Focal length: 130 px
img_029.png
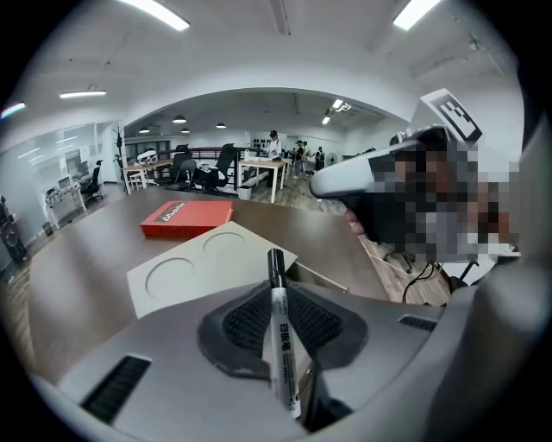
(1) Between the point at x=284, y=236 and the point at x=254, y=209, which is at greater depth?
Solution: point at x=254, y=209
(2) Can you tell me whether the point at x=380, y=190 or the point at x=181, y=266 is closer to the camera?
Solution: point at x=380, y=190
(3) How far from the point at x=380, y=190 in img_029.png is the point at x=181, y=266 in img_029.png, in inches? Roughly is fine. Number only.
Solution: 10
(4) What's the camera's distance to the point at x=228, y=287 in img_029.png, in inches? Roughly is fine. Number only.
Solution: 6
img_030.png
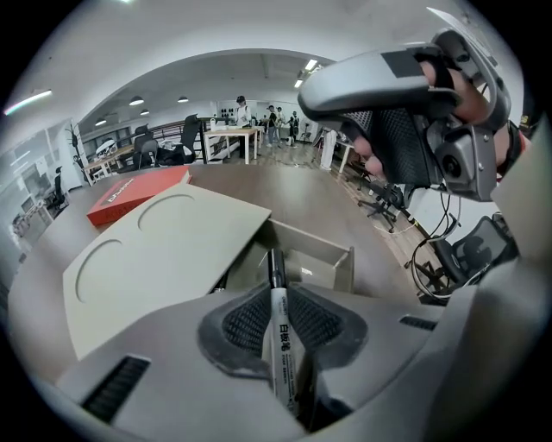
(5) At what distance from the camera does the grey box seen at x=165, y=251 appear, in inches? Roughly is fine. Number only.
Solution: 4
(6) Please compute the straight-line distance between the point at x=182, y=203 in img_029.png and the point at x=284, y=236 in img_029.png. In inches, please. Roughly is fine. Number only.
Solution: 14
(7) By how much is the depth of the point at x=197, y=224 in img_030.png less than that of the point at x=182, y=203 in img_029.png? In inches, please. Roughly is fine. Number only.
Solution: 11
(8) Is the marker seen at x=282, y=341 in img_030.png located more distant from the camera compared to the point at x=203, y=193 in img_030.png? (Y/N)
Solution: N
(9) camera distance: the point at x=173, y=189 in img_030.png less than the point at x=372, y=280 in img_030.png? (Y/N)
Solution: N
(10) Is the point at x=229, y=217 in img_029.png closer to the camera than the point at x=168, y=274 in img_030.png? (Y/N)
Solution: N
